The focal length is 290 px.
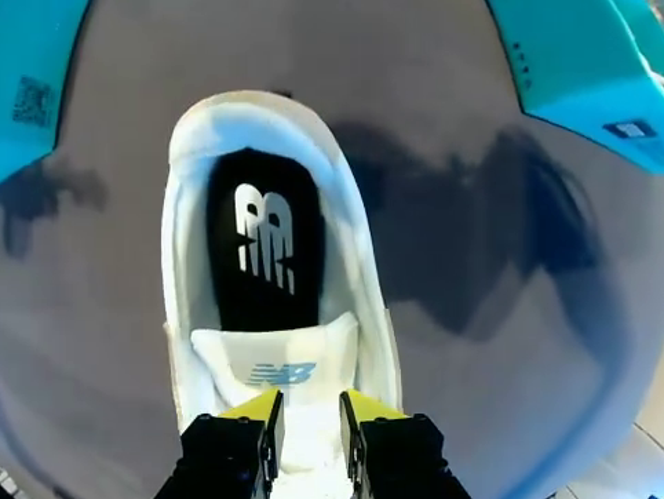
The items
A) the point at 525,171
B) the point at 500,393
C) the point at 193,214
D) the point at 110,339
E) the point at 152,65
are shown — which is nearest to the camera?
the point at 193,214

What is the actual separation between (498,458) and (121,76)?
55.5 centimetres

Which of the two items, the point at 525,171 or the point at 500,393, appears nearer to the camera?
the point at 525,171

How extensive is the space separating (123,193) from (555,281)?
38.2 cm

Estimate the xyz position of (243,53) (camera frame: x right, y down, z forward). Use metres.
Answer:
(-0.061, -0.146, 0.170)

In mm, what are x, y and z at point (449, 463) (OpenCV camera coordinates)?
(136, 229, 235)

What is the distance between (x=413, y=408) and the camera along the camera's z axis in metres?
0.217

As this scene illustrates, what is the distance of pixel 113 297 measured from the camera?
7.01 inches

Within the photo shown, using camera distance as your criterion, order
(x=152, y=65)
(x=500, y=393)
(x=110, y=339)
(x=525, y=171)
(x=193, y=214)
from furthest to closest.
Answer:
(x=500, y=393)
(x=525, y=171)
(x=110, y=339)
(x=152, y=65)
(x=193, y=214)

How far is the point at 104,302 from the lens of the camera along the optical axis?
17.7cm

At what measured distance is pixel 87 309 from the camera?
0.176 metres

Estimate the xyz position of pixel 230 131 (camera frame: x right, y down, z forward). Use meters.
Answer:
(-0.026, -0.032, 0.070)

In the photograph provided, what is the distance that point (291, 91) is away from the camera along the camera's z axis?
178mm

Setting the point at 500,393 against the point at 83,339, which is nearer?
the point at 83,339

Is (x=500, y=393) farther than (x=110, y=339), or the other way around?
(x=500, y=393)

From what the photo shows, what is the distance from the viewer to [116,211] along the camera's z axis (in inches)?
6.76

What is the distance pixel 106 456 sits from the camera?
19.1 centimetres

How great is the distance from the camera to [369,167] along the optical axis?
190 mm

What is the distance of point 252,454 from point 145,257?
172 mm

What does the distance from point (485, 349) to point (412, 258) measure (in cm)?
11.3

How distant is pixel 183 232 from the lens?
4.10 inches

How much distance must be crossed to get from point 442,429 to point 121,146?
0.371m

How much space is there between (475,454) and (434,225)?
10.38 inches
